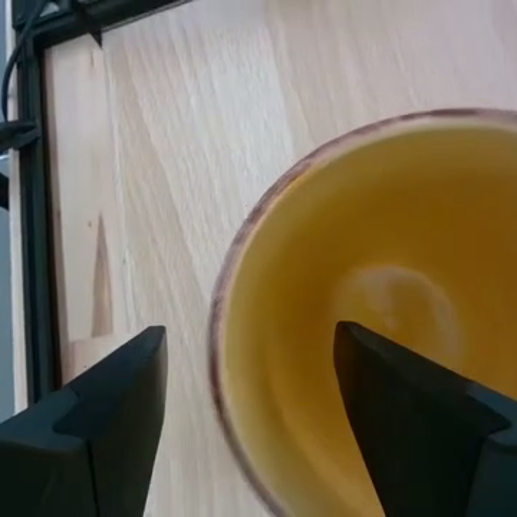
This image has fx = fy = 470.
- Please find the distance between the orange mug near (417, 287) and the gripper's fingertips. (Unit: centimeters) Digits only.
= 5.2
